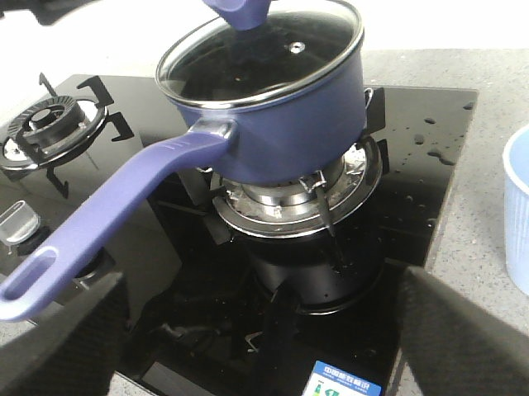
(1) in gripper frame, up/down to the pot at [267, 95]?
[A] 0.04 m up [B] 0.04 m down
Solution: A
(2) does the light blue ribbed cup at [517, 148] fall within 0.4 m of gripper tips
[A] No [B] Yes
Solution: B
(3) Report the distance the pot at [267, 95] lies ahead of the fingertips along the gripper's heading.
[A] 0.83 m [B] 0.49 m [C] 0.18 m [D] 0.29 m
Solution: C
